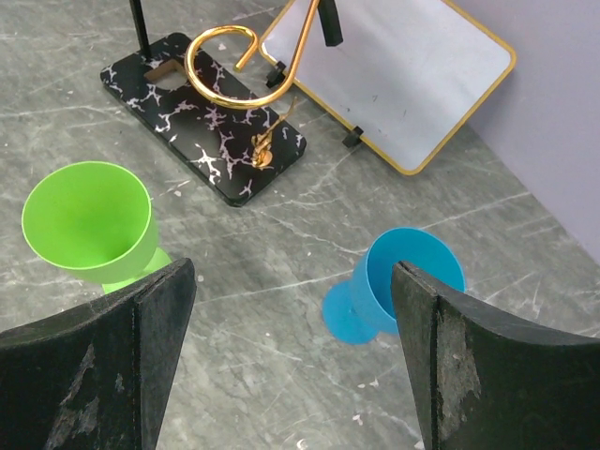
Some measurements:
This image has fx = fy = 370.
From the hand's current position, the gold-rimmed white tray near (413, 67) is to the right.
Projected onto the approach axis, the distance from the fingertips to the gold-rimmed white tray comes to three hundred ninety-four millimetres.
